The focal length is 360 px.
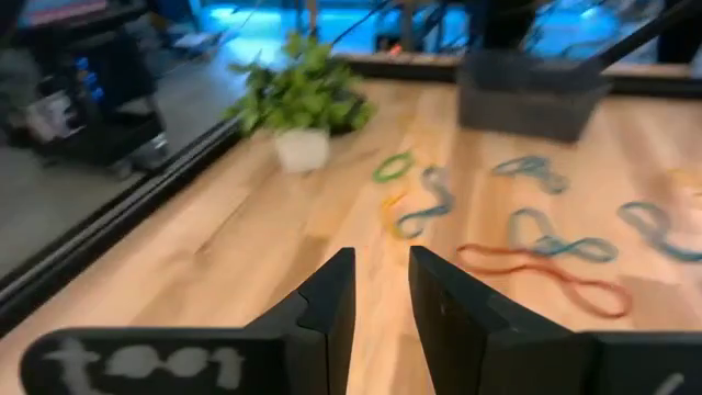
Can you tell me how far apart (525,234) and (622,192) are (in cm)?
14.8

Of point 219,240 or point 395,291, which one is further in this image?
point 219,240

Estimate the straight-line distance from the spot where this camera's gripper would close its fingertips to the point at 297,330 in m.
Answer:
0.05

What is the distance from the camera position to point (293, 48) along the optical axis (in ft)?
1.26

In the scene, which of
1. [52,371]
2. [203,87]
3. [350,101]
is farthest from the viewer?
[203,87]

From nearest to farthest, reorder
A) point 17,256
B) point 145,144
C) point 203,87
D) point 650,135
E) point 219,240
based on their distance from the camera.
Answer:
point 219,240 < point 650,135 < point 17,256 < point 145,144 < point 203,87

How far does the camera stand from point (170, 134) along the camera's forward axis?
94.32 inches

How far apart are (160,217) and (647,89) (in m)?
0.79

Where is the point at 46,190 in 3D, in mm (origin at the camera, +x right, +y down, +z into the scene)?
(-1683, -59, 1927)

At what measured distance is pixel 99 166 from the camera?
1968 mm

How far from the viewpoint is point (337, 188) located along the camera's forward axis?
44.8 cm

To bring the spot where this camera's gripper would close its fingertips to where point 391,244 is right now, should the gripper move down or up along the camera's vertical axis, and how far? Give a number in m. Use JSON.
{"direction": "down", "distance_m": 0.025}

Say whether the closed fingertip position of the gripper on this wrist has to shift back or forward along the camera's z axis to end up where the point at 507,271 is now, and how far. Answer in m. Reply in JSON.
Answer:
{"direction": "forward", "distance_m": 0.218}

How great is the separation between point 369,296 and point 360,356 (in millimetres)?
56

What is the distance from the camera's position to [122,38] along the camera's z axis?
218.7cm

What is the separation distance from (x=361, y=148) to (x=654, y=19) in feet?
1.66

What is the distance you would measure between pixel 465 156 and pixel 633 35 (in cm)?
36.5

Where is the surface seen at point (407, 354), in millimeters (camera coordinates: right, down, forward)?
(41, 117, 270)

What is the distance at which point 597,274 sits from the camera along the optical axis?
0.32 metres

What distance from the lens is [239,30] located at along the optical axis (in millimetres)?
3811

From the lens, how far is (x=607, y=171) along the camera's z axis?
1.452 ft

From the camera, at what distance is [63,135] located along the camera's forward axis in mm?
1994

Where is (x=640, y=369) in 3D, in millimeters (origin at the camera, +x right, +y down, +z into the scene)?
(30, 18, 37)

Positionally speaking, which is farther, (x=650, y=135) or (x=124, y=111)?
(x=124, y=111)

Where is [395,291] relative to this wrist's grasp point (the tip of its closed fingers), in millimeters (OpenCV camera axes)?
(27, 62, 209)

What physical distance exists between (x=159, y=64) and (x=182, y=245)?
12.726 feet

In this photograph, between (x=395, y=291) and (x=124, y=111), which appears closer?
(x=395, y=291)
